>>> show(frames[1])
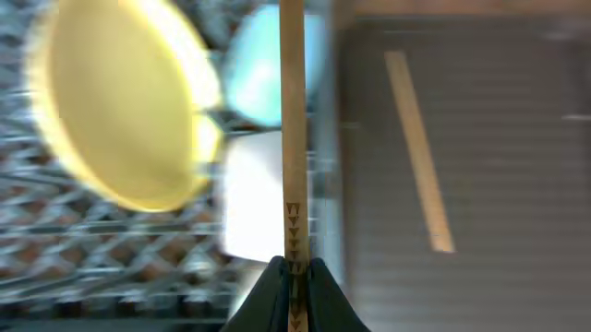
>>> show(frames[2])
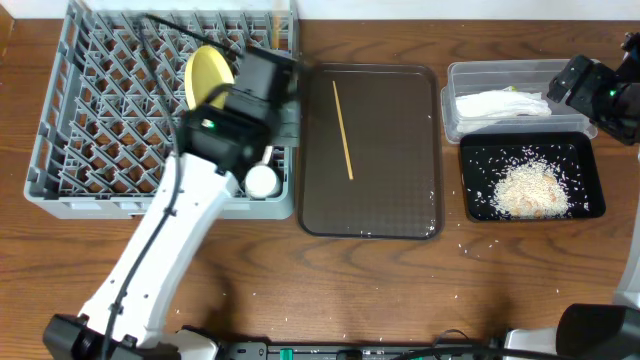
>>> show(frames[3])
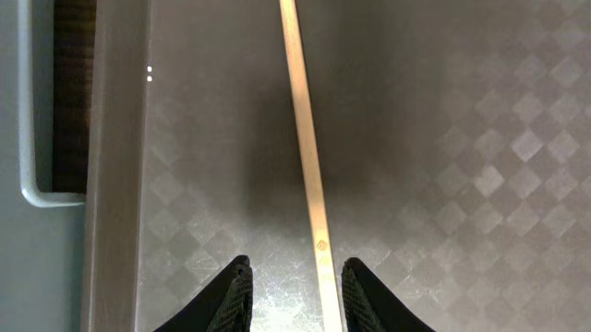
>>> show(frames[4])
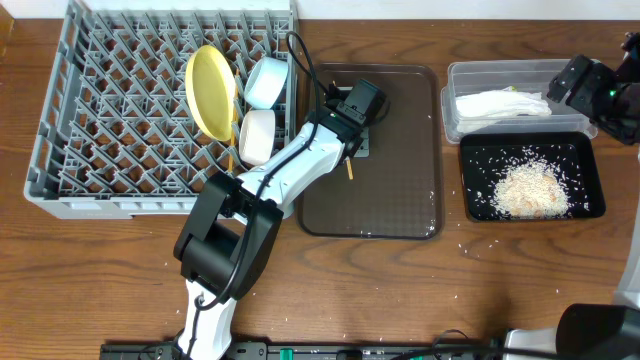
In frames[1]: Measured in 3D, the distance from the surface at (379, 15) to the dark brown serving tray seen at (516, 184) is 261 millimeters.
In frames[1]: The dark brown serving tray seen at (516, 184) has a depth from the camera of 335 millimeters.
